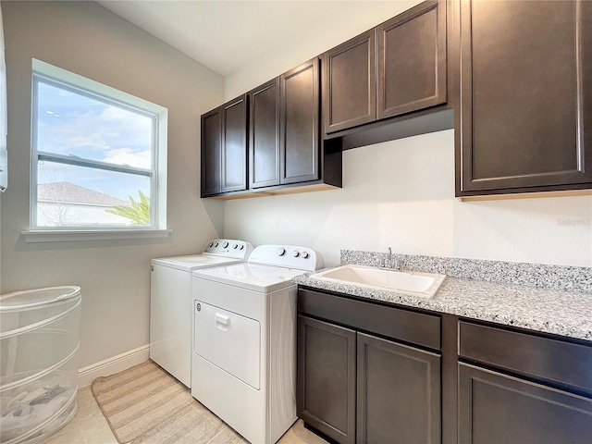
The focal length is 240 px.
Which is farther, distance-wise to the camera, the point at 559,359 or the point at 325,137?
the point at 325,137

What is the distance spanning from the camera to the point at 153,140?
240 centimetres

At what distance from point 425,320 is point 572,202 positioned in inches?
38.1

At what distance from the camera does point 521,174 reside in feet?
3.42

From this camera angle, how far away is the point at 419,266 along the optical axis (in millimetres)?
1570

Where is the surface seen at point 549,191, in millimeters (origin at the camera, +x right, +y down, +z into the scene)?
(1059, -125, 1012)

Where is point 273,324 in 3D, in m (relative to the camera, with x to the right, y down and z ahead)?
(-0.12, 0.56, 1.33)

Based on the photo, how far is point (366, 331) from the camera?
3.83ft

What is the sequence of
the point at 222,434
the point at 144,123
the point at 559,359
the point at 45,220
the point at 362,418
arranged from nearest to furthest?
the point at 559,359 < the point at 362,418 < the point at 222,434 < the point at 45,220 < the point at 144,123

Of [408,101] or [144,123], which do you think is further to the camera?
[144,123]

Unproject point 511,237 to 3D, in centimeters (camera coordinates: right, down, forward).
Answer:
(117, 8, 132)

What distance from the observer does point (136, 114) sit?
90.4 inches

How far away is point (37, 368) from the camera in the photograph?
1383 mm

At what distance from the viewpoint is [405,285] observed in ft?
4.96

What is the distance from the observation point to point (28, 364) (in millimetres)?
1356

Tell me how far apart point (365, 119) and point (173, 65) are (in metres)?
2.11

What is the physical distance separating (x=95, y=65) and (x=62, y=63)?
8.3 inches

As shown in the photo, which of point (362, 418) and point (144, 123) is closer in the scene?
point (362, 418)

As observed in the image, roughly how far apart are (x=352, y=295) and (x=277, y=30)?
7.64 ft

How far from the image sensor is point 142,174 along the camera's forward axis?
2.32 m

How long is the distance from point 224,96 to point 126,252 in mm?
2009

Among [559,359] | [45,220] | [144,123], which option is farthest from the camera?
[144,123]

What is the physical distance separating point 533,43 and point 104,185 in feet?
9.39
